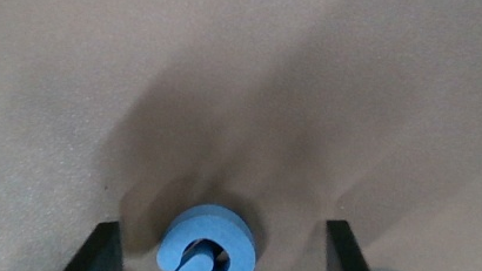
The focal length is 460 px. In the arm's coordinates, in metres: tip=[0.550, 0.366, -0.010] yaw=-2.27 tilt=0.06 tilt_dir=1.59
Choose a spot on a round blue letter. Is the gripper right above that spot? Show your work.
Round blue letter: at (208, 252)
Where the gripper would land: (223, 237)
Offset right in the picture ≈ -0.005 m
Offset up in the picture ≈ -0.002 m
Picture right, in the arm's axes = (cos(yaw), sin(yaw)) = (cos(-2.27), sin(-2.27)) = (-0.644, -0.765)
Picture up, in the arm's axes = (-sin(yaw), cos(yaw)) = (0.765, -0.644)
Move = offset right * picture right + offset up * picture up = -0.005 * (-0.644, -0.765) + (-0.002) * (0.765, -0.644) = (0.002, 0.005) m
Goal = tip + move = (0.550, 0.366) + (0.002, 0.005) = (0.552, 0.371) m
Length of the move = sqrt(0.002^2 + 0.005^2) = 0.005 m
Lined up (within 0.02 m)? 0.005 < 0.02, so yes
